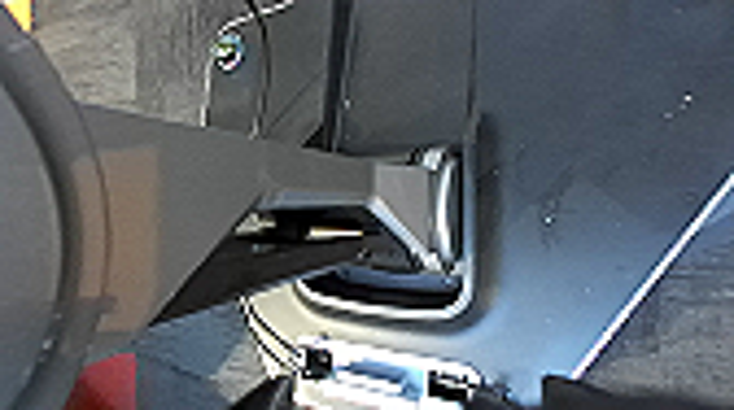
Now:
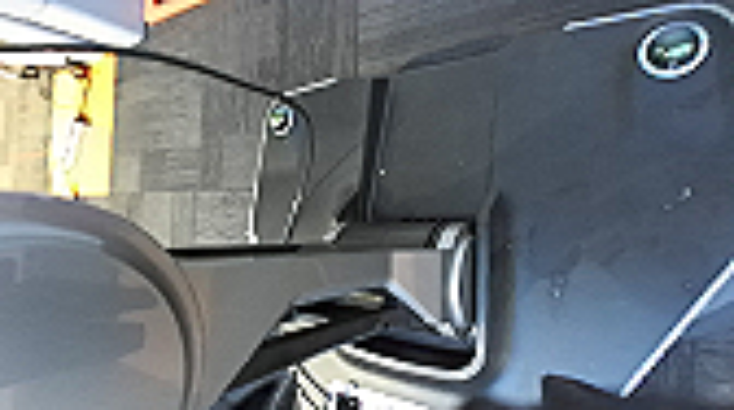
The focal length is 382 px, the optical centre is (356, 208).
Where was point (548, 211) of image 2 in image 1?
[537, 130]
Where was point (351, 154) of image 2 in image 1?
[313, 85]
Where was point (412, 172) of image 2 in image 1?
[383, 101]
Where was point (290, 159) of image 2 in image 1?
[241, 94]
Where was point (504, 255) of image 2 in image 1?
[491, 181]
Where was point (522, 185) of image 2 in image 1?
[508, 104]
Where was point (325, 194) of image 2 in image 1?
[283, 131]
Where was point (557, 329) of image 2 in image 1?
[548, 257]
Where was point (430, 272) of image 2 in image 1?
[416, 191]
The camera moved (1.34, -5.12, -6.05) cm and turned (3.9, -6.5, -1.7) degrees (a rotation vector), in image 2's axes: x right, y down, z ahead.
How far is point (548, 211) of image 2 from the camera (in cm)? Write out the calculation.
In image 1: (537, 130)
Lens distortion: small
Without the rotation = (537, 130) rotated by (-3.9, 6.5, 1.7) degrees = (593, 159)
Disparity in y = 159 − 211 = -52 px
Pixels from centre = 159 − 208 = -49 px
Depth = (focal length × move down − pixels from centre × move ahead) ÷ disparity = (382 × (-5.12) − (-49) × (-6.05)) ÷ (-52) = (-1955.84 − 296.45) ÷ (-52) = -2252.29 ÷ (-52) = 43.3 cm
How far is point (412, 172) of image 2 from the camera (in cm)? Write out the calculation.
In image 1: (383, 101)
Lens distortion: small
Without the rotation = (383, 101) rotated by (-3.9, 6.5, 1.7) degrees = (429, 129)
Disparity in y = 129 − 172 = -43 px
Pixels from centre = 129 − 208 = -79 px
Depth = (focal length × move down − pixels from centre × move ahead) ÷ disparity = (382 × (-5.12) − (-79) × (-6.05)) ÷ (-43) = (-1955.84 − 477.95) ÷ (-43) = -2433.79 ÷ (-43) = 56.6 cm
